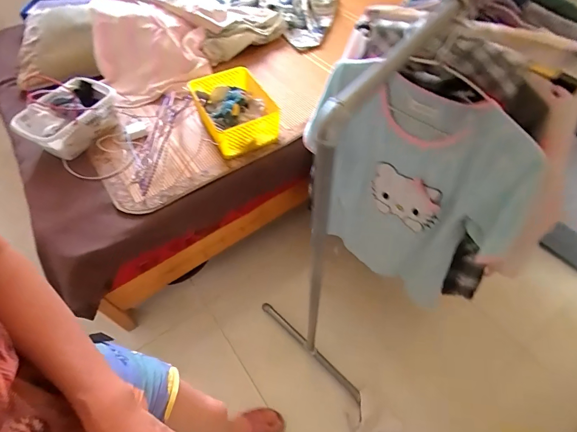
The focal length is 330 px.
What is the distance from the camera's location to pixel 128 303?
1.118m

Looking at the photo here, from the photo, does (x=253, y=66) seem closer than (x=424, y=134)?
No

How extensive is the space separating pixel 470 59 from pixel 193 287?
1168mm

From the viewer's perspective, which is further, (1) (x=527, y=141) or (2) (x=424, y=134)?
(2) (x=424, y=134)

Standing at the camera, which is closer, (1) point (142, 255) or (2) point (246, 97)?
(1) point (142, 255)

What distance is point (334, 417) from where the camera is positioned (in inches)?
40.28

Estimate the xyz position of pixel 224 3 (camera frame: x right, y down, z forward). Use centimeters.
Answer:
(-29.4, -97.4, 150.6)

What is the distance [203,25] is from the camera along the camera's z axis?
1.189m

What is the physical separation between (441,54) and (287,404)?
105.8 centimetres

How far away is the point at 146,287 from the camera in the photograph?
3.697 feet

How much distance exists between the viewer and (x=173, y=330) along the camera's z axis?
1.226 meters

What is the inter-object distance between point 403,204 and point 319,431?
0.754m

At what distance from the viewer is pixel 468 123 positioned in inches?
21.39

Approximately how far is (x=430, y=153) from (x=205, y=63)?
2.937 feet

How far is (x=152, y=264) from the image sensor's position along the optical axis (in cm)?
103.3

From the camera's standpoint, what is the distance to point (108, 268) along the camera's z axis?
2.969 feet

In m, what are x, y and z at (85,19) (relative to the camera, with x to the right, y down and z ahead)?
(-0.734, -0.711, 1.192)

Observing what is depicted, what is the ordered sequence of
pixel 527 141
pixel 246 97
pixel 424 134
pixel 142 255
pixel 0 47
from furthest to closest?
pixel 0 47, pixel 246 97, pixel 142 255, pixel 424 134, pixel 527 141

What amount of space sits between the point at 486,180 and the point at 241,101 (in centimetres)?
72.6

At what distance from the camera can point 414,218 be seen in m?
0.775

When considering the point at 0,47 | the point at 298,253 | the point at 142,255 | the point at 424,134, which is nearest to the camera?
the point at 424,134

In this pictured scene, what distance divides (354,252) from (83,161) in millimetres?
899

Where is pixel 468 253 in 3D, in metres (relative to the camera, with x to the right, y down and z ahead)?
(0.403, 0.084, 0.739)
